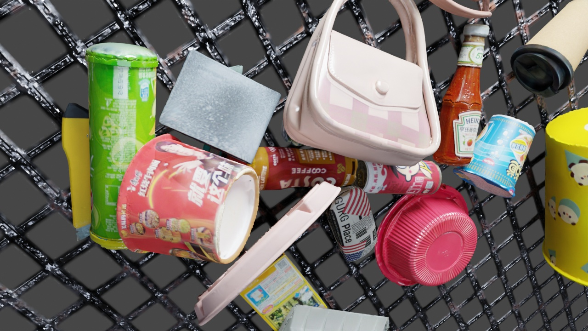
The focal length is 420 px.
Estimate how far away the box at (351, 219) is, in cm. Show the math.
Edge pixels: (341, 188), (365, 256)
Real span parallel to the image plane ≈ 10.7 cm
Span in the image = √((365 - 341)² + (256 - 188)²) = 72 px
Depth = focal length · real span / span in the image = 420 · 10.7 / 72 = 62.4 cm
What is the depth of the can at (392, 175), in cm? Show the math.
Edge pixels: (355, 177), (441, 177)
Real span parallel to the image plane ≈ 13.0 cm
Span in the image = 441 - 355 = 86 px
Depth = focal length · real span / span in the image = 420 · 13.0 / 86 = 63.5 cm
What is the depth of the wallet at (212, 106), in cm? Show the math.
Edge pixels: (174, 84), (267, 127)
Real span parallel to the image plane ≈ 12.1 cm
Span in the image = √((267 - 174)² + (127 - 84)²) = 102 px
Depth = focal length · real span / span in the image = 420 · 12.1 / 102 = 49.8 cm
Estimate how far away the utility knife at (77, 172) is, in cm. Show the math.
Edge pixels: (74, 103), (79, 241)
Real span parallel to the image plane ≈ 16.0 cm
Span in the image = √((79 - 74)² + (241 - 103)²) = 138 px
Depth = focal length · real span / span in the image = 420 · 16.0 / 138 = 48.7 cm
